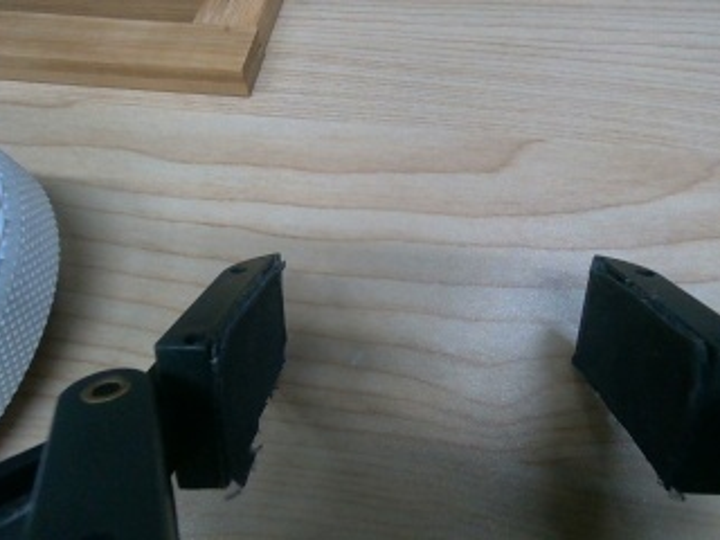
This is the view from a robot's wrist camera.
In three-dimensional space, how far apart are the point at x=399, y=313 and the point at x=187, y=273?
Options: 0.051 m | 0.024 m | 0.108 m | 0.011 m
0.051 m
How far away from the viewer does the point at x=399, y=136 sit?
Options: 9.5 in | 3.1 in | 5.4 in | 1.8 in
5.4 in
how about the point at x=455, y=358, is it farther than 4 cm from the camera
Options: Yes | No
Yes
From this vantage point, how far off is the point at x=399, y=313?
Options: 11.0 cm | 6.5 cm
11.0 cm
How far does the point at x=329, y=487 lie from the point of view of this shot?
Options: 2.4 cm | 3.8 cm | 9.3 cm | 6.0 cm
9.3 cm
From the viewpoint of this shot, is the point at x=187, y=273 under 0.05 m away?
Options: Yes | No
No
